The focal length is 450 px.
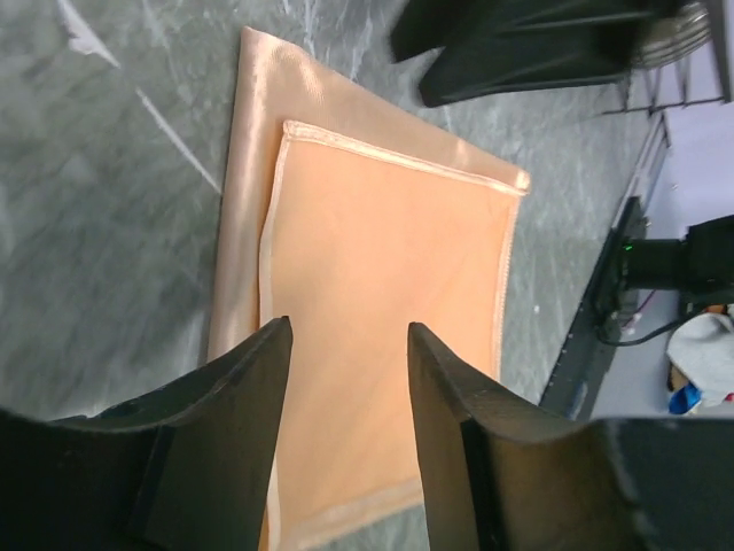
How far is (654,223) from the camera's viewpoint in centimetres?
66.8

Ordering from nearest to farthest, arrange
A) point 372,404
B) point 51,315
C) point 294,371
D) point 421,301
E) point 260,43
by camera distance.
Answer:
point 51,315, point 260,43, point 294,371, point 372,404, point 421,301

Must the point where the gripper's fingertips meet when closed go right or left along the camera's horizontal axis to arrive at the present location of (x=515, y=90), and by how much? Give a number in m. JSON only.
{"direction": "right", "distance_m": 0.064}

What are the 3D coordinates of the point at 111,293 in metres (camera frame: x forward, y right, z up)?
(0.171, -0.097, -0.006)

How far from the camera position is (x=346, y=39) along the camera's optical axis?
0.246 meters

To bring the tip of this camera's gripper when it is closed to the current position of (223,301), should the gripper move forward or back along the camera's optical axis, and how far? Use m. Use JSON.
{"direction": "forward", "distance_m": 0.052}

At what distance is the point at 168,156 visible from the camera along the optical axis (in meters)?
0.183

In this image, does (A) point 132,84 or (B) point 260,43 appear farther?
(B) point 260,43

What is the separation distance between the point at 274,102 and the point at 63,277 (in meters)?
0.118

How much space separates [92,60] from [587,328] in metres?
0.508

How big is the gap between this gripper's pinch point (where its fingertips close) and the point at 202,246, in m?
0.086

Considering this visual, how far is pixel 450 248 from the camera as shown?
12.36 inches

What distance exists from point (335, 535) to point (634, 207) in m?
0.547

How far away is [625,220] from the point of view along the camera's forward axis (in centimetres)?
56.2

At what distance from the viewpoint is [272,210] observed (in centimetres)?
21.5

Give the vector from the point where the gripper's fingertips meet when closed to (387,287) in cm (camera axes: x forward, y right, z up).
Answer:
(12.4, 1.9, 1.2)

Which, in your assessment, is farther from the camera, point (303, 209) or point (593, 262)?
point (593, 262)

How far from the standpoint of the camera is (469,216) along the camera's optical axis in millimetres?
325

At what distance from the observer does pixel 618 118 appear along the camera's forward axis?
55.6 centimetres

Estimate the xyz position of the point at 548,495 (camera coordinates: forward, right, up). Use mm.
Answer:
(43, 18, -21)

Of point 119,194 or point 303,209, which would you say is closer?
point 119,194

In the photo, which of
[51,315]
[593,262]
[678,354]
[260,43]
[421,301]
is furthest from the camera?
[678,354]

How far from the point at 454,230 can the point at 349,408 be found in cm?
14.3

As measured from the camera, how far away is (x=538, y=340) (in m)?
0.424

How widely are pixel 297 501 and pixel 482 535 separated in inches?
7.59

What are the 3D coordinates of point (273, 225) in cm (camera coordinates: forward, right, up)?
(21.7, -4.4, 2.5)

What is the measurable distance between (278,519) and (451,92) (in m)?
0.211
